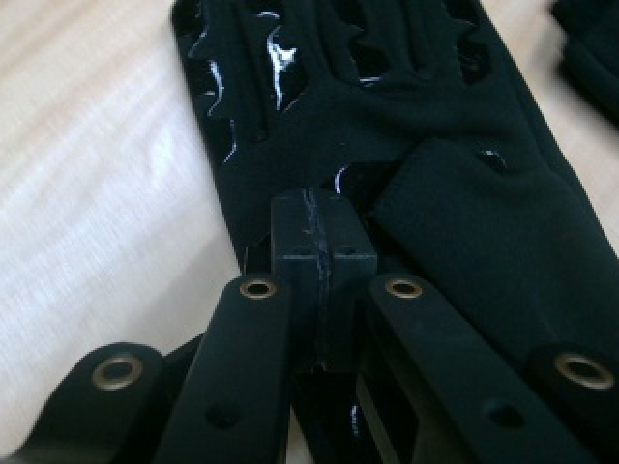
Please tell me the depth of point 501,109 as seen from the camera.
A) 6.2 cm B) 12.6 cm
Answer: B)
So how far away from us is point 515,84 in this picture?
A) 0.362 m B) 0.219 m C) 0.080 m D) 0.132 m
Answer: D)
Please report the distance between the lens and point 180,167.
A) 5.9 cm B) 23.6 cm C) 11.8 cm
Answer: C)
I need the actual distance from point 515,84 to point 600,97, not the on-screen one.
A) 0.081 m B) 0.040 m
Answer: B)
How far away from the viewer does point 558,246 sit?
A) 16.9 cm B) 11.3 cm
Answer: B)
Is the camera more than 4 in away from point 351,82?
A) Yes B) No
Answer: A)
